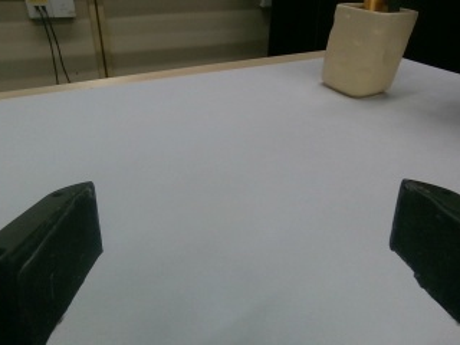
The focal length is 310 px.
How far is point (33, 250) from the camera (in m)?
0.063
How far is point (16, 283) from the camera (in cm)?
5.8
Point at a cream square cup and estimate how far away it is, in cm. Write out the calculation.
Location: (370, 36)
Endpoints: (328, 40), (401, 58)
Apparent size = sqrt((401 - 328)^2 + (58 - 40)^2) = 75 px
Real size ≈ 9.7 cm
Depth = focal length * real size / apparent size = 310 * 9.7 / 75 = 40.1 cm
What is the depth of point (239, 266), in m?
0.194
